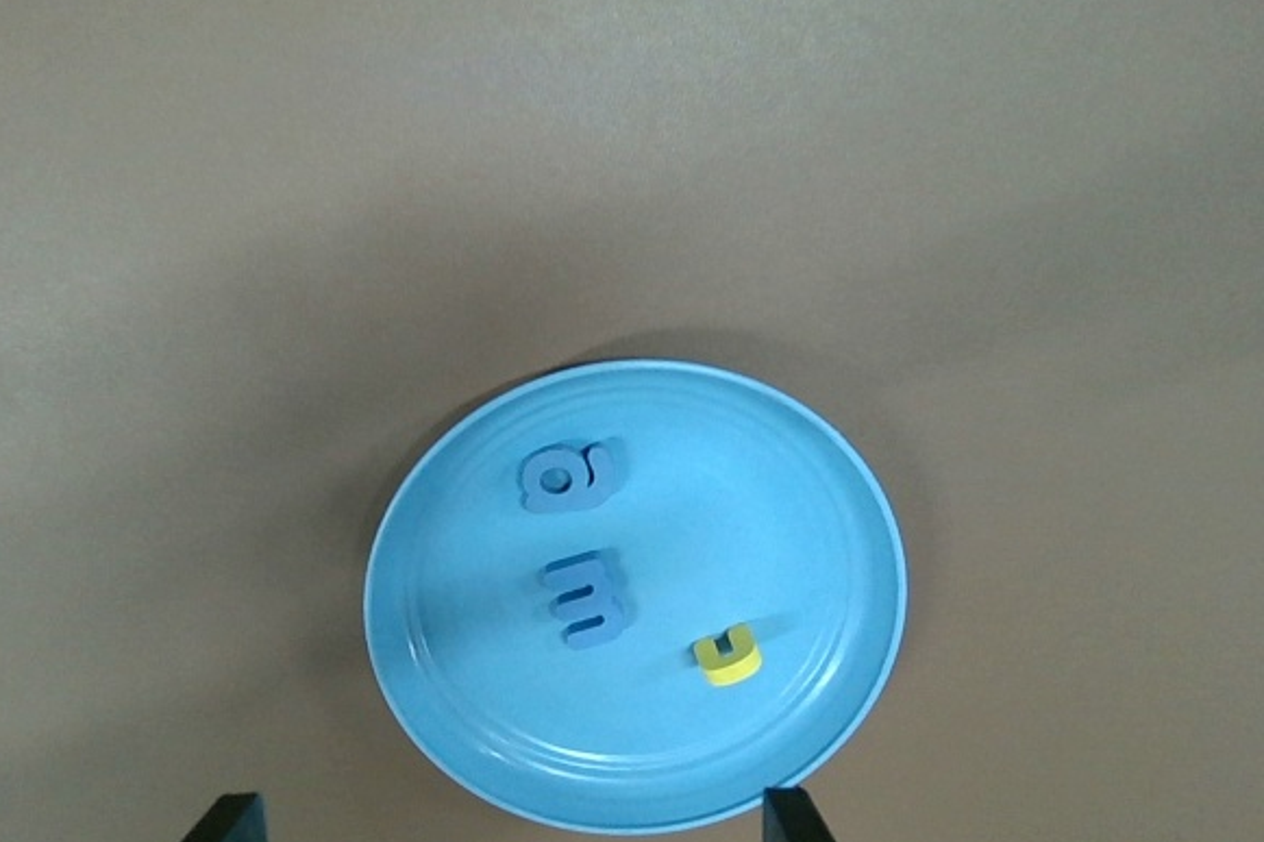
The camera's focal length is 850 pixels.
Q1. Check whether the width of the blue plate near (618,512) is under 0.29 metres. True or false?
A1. True.

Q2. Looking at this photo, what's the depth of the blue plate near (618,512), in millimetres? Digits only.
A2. 315

